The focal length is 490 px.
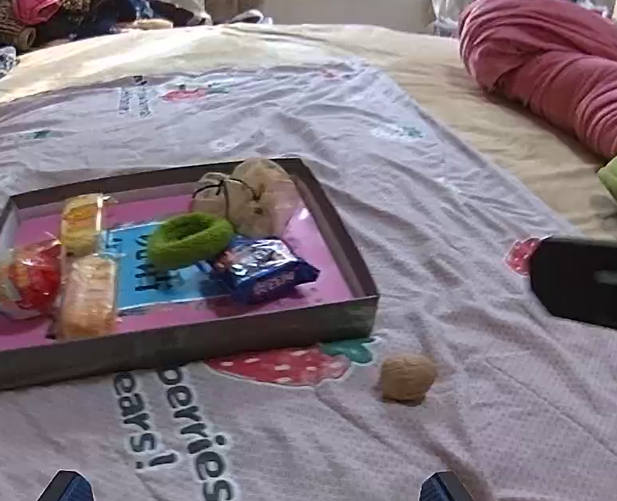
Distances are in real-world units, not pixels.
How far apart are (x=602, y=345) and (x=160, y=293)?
35.1 cm

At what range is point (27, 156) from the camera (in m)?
0.563

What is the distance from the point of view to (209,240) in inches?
14.23

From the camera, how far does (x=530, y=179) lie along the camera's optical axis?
61.0cm

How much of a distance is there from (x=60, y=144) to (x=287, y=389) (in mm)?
495

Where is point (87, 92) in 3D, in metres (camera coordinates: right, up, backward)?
(-0.386, 0.303, -0.796)

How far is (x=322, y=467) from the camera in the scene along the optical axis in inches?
9.49

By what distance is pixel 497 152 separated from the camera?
677 mm

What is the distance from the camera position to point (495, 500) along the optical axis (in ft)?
0.721

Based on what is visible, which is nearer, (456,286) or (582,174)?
(456,286)

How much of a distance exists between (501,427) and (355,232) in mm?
232

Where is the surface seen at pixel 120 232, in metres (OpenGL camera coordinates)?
(-0.172, 0.021, -0.431)

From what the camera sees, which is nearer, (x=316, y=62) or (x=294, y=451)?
(x=294, y=451)

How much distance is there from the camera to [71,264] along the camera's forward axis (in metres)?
0.380

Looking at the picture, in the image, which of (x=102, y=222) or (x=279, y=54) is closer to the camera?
(x=102, y=222)

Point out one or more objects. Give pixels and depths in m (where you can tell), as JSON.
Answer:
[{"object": "blue biscuit pack", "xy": [264, 271], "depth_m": 0.348}, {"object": "beige pouch", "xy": [248, 194], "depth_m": 0.420}, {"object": "green hair tie", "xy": [188, 239]}, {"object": "shallow dark tray", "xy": [182, 348], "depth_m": 0.307}]

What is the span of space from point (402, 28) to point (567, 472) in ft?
10.070

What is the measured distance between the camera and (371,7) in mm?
2744
